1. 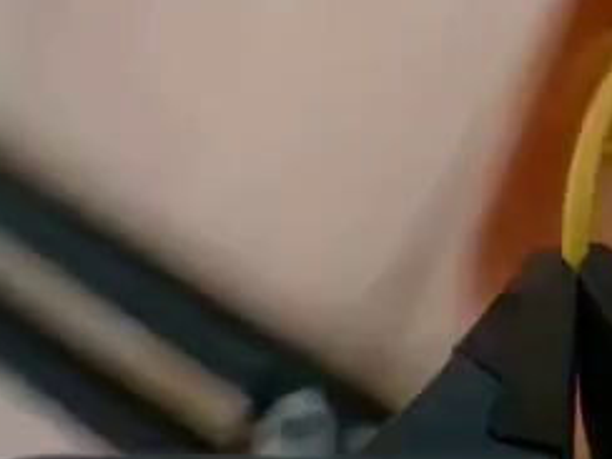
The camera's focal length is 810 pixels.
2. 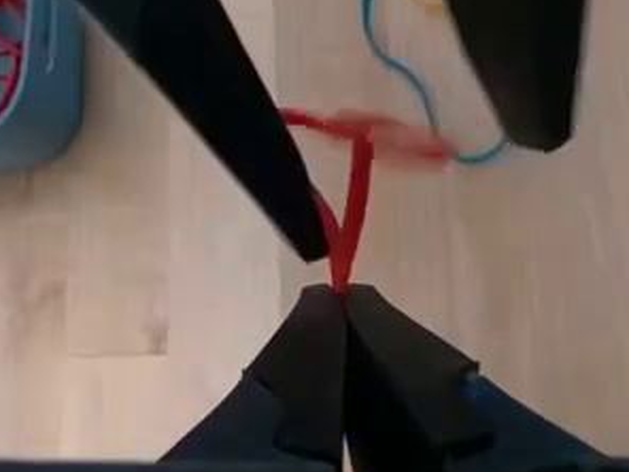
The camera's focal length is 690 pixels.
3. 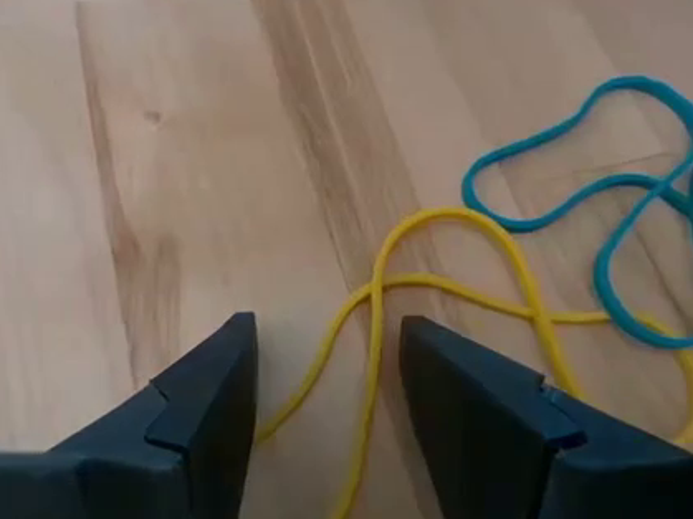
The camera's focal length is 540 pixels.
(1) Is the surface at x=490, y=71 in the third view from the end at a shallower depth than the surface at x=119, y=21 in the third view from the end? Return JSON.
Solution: {"answer": true}
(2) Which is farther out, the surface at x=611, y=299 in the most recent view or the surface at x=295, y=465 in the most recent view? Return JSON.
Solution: {"answer": "surface at x=611, y=299 in the most recent view"}
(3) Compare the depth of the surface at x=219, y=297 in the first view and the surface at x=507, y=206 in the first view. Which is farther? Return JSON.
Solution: {"answer": "surface at x=219, y=297 in the first view"}
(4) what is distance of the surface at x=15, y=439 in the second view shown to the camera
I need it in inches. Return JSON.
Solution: {"answer_in": 11.2}
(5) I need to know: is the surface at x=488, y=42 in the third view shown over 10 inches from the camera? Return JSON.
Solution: {"answer": false}
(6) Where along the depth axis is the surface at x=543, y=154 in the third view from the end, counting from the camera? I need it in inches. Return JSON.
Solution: {"answer_in": 8.0}
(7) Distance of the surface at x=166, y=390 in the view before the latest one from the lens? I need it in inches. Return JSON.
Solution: {"answer_in": 10.9}
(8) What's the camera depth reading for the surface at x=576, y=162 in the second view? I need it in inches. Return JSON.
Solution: {"answer_in": 10.4}
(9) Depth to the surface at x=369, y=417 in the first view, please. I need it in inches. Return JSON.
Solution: {"answer_in": 11.5}
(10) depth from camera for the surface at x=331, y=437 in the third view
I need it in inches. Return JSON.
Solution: {"answer_in": 4.1}
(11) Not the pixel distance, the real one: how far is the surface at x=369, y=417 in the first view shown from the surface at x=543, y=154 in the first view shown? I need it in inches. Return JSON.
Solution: {"answer_in": 5.1}
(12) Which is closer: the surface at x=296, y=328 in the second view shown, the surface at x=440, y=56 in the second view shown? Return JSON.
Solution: {"answer": "surface at x=296, y=328 in the second view shown"}
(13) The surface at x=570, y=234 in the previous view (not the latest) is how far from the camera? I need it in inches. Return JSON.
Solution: {"answer_in": 10.2}
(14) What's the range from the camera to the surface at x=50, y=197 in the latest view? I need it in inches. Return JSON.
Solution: {"answer_in": 4.3}
